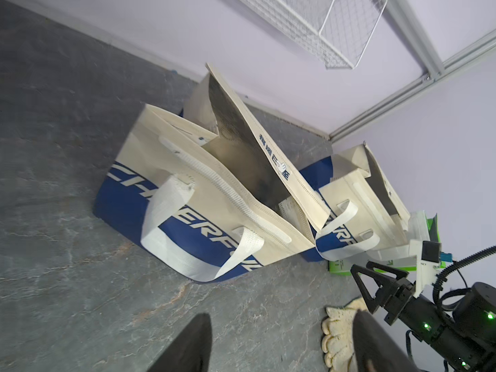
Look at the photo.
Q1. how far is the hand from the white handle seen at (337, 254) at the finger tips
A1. The white handle seen at (337, 254) is 43.0 centimetres away.

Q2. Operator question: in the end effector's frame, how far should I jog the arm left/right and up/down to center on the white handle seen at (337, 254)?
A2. The alignment correction needed for the white handle seen at (337, 254) in gripper coordinates is 13.0 centimetres to the right and 24.2 centimetres down.

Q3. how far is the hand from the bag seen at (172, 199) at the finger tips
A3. The bag seen at (172, 199) is 15.7 centimetres away.

